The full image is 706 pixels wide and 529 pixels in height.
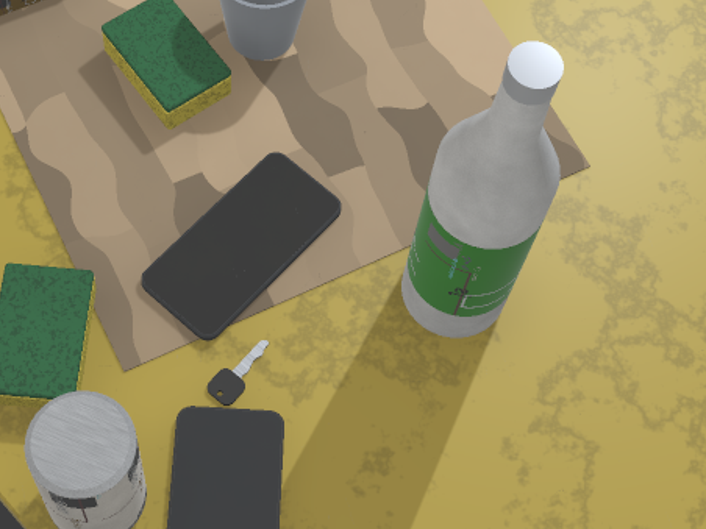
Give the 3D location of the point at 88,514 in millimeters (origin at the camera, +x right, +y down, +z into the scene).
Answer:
(-160, 151, 849)

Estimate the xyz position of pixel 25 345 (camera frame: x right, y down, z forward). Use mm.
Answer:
(-221, 55, 945)

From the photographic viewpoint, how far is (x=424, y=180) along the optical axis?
105.3 centimetres

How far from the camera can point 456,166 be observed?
0.828 meters

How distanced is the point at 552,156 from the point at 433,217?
89mm

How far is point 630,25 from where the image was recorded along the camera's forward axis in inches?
44.44

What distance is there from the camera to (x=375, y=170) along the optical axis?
1.053m

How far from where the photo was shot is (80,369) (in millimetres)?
950

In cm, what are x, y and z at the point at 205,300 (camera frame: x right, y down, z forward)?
(-10.4, 2.5, 99.0)

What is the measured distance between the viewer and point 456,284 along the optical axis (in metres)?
0.923

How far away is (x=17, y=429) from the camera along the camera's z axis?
0.950 m

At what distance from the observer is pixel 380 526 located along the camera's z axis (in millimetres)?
944

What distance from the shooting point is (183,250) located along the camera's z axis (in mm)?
1005
